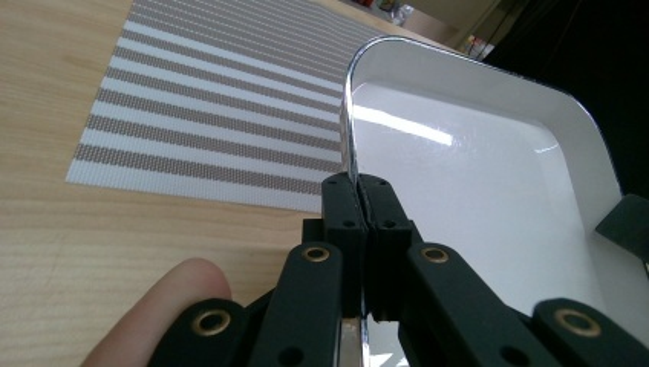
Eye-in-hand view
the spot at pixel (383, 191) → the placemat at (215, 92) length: 7.7 in
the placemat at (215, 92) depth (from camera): 9.7 in
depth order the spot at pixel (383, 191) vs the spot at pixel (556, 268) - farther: The spot at pixel (556, 268)
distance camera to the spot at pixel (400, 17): 79.1 in
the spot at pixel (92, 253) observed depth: 6.1 in
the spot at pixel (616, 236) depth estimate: 6.0 in
